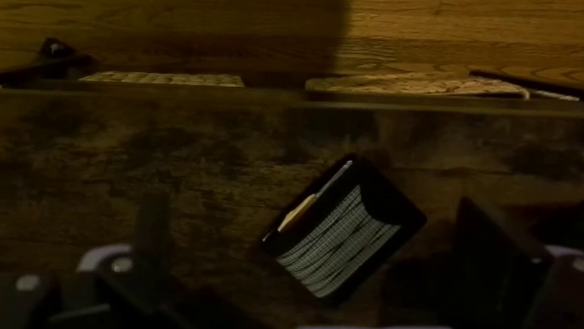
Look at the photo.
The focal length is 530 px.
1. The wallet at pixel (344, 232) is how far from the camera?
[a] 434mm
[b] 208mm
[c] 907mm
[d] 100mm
[a]
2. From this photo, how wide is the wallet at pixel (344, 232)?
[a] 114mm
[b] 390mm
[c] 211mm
[a]
